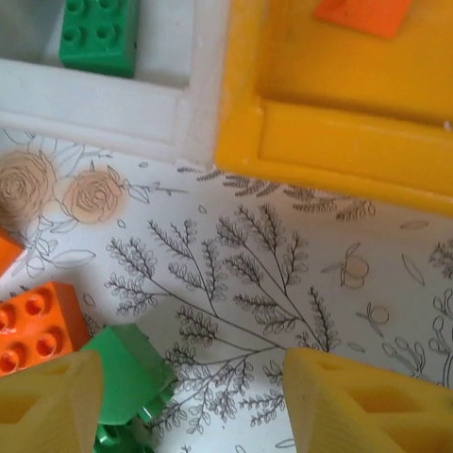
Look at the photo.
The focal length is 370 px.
What direction, left or right, puts the gripper in line with the orange brick at 38,326?
Answer:
left
If the gripper were to line up with the green lego at 98,37, would it shift left or right?
Answer:
left
Along the approach axis, how far is the green lego at 98,37 ahead of the jaws in inches?
Answer:
4.6
would 4.1 in of forward travel leave the gripper short of the orange brick at 38,326
Answer:
No
